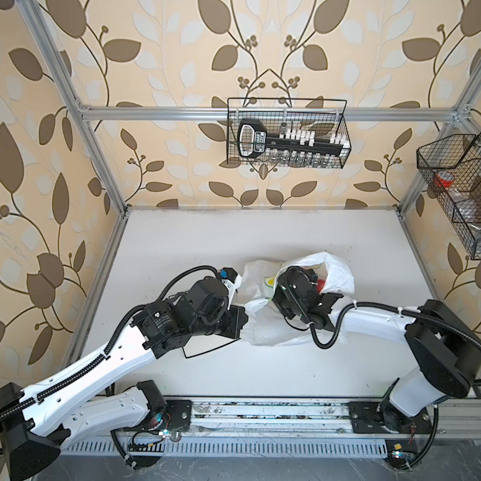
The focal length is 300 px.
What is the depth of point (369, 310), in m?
0.564
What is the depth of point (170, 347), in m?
0.499
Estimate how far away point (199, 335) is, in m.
0.564
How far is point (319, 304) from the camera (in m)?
0.668
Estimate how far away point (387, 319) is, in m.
0.522
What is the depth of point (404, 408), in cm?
61.9
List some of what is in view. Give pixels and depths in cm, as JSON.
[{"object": "aluminium base rail", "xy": [217, 427], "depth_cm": 73.7}]
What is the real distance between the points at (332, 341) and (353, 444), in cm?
33.6
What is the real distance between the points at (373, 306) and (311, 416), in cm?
38.5
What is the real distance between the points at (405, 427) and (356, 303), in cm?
34.6
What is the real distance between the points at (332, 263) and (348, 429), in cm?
42.1
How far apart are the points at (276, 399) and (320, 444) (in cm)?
13.9
